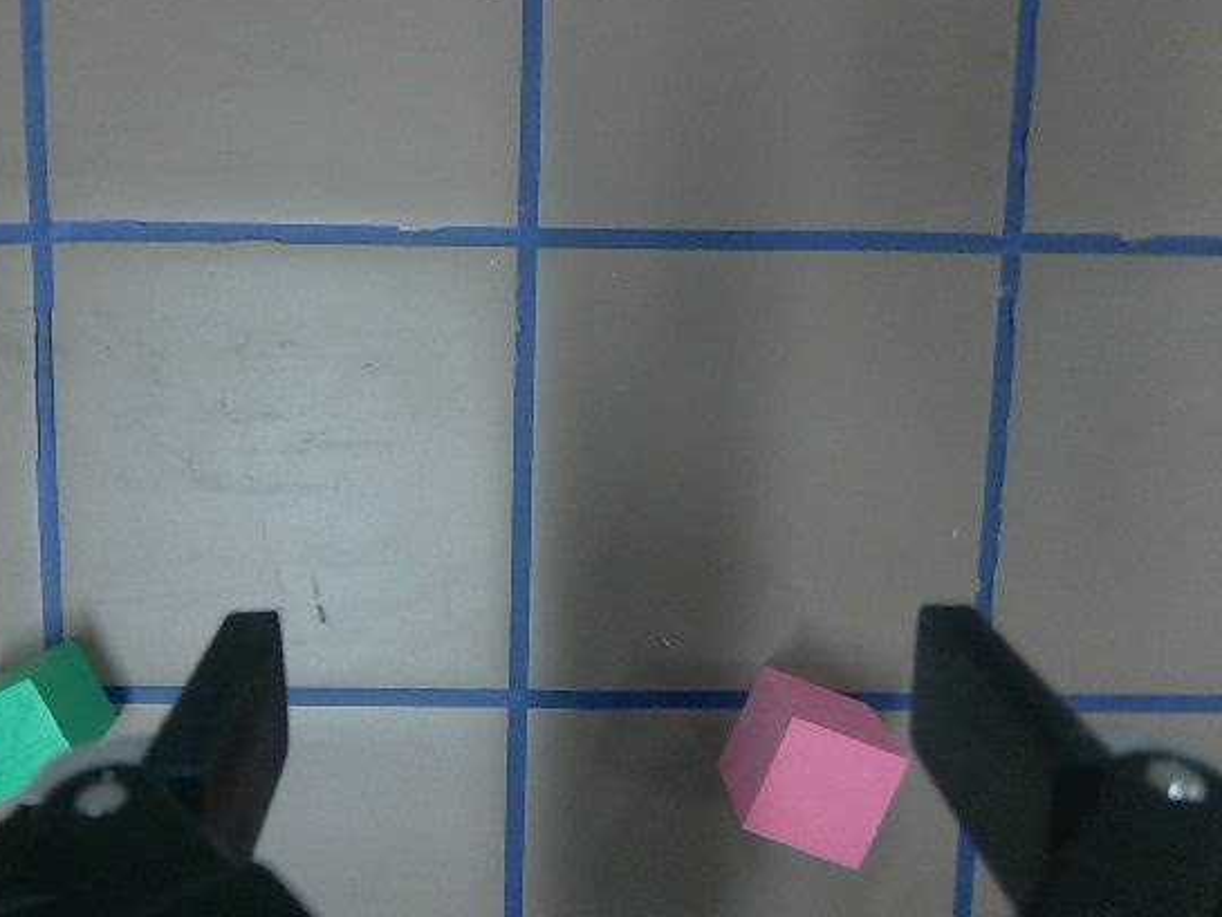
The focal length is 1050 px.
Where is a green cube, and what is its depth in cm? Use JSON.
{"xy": [43, 709], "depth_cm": 48.4}
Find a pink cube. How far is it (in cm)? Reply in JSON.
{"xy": [810, 765], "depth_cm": 48.0}
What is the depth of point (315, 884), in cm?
55.2
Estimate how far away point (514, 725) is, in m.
0.541
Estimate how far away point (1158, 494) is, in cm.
53.0
